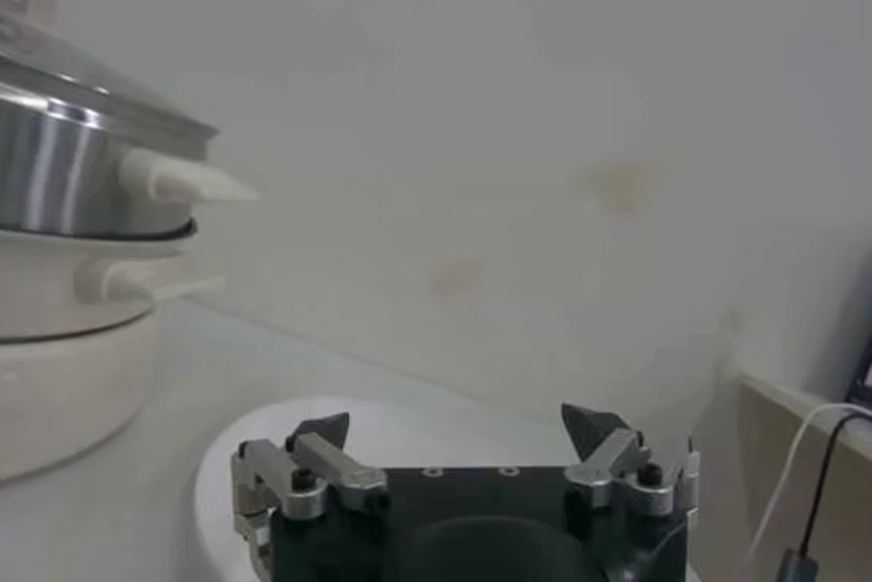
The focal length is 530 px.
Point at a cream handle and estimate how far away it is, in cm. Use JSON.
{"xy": [160, 177], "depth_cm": 26.9}
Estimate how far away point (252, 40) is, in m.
0.618
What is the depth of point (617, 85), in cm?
62.5
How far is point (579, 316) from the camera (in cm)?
67.2
